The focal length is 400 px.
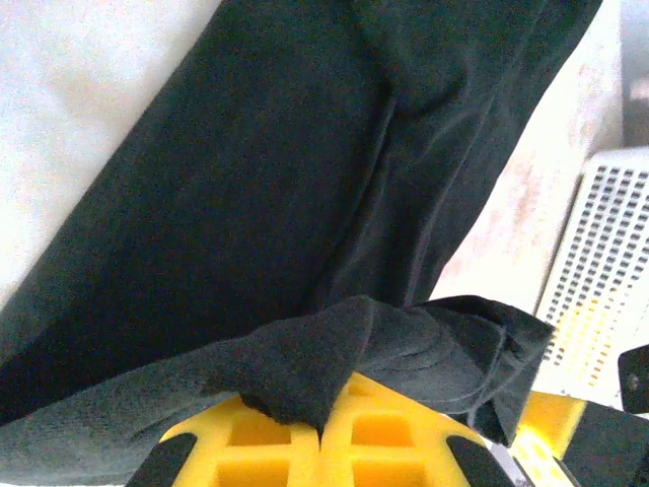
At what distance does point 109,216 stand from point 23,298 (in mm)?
37

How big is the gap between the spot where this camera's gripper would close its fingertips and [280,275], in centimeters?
10.8

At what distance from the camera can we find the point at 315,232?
0.204 metres

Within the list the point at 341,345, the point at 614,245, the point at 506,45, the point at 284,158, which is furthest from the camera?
the point at 614,245

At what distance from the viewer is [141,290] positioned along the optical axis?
151 millimetres

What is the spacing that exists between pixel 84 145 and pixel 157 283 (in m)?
0.056

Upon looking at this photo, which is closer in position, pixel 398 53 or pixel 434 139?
pixel 398 53

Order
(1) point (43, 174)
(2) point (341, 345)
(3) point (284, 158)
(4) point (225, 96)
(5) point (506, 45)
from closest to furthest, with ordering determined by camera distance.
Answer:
(2) point (341, 345), (1) point (43, 174), (4) point (225, 96), (3) point (284, 158), (5) point (506, 45)

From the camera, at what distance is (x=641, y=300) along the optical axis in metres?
0.415

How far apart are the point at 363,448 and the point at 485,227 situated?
31.8 cm

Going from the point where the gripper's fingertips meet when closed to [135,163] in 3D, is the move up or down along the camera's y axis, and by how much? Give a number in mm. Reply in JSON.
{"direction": "up", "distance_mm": 63}

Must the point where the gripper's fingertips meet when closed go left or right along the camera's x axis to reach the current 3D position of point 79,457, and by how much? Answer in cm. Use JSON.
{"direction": "left", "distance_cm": 6.5}

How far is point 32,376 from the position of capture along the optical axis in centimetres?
13.6

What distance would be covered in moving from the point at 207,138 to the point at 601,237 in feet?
1.560

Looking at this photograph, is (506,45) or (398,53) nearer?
(398,53)

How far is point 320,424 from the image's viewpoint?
67 mm

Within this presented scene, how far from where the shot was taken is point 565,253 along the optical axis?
1.601 feet

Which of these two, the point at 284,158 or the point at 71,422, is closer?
the point at 71,422

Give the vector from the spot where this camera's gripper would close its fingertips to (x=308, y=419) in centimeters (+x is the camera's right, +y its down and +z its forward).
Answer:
(-0.2, -0.5, -2.5)

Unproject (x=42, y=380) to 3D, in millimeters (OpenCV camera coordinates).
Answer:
(-97, 47, 138)

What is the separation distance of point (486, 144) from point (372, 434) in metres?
0.250

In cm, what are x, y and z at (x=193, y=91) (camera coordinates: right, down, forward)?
(-4.4, -5.5, 14.1)

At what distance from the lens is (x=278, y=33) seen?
0.153 m

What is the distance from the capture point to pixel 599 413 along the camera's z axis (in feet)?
0.661

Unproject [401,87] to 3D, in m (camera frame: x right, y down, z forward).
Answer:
(0.042, -0.080, 0.200)

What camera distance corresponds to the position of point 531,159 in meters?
0.364

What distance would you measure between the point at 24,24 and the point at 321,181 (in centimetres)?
12.2
